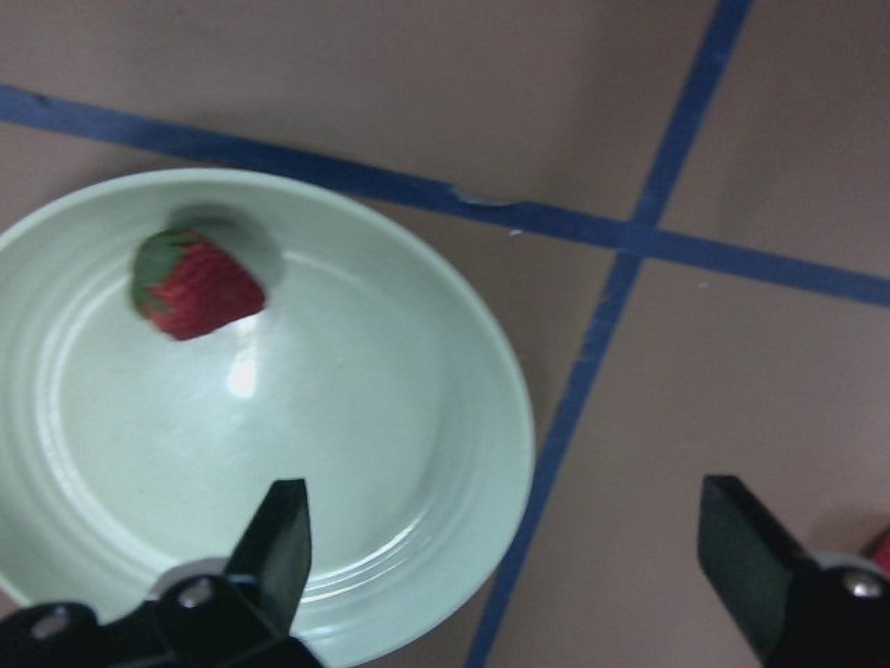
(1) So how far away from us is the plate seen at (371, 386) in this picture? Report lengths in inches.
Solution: 8.9
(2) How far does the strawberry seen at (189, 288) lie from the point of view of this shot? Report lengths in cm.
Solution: 19.1
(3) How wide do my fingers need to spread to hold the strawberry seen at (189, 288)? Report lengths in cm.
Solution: 3.3
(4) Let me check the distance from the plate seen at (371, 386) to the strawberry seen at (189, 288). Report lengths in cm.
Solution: 6.8
